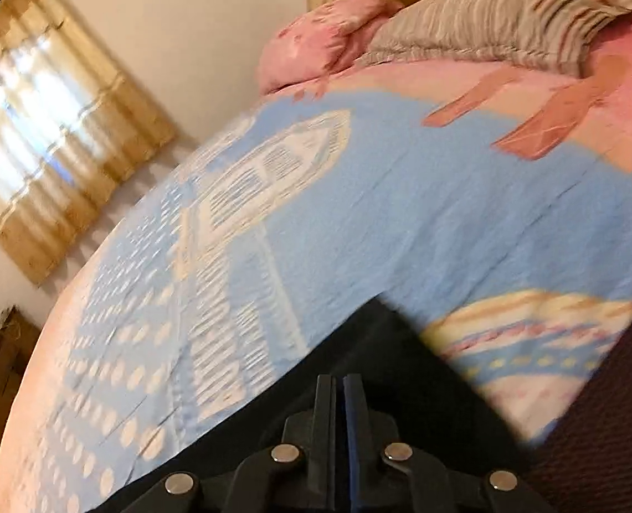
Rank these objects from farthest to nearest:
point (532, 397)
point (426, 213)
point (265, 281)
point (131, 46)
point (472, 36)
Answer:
1. point (131, 46)
2. point (472, 36)
3. point (265, 281)
4. point (426, 213)
5. point (532, 397)

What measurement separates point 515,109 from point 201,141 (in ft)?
7.020

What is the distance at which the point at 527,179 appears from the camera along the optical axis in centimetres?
20.3

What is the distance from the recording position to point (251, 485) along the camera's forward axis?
57 millimetres

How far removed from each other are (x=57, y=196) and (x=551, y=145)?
2.504 metres

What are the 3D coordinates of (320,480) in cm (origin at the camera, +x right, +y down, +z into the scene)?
(0.0, 4.8, 6.3)

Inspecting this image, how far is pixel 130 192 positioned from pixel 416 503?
242.0 cm

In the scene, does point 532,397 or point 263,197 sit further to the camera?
point 263,197

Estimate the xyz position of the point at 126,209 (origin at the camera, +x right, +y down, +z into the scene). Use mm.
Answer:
(-1299, -354, 2079)

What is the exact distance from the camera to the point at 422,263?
0.206 metres

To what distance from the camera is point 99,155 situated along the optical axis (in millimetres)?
1812

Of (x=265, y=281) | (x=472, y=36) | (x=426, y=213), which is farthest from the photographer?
(x=472, y=36)

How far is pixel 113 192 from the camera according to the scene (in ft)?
6.546

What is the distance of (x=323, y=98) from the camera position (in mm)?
644

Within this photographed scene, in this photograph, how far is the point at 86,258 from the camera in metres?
2.076

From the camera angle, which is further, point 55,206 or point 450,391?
point 55,206

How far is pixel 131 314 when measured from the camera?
0.434m

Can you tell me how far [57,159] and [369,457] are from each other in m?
2.477

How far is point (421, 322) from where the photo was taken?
0.581ft

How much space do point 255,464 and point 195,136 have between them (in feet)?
7.554

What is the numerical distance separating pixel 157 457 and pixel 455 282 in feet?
0.809

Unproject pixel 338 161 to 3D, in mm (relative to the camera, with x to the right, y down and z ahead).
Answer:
(25, -110, 386)

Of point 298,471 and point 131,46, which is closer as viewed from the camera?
point 298,471
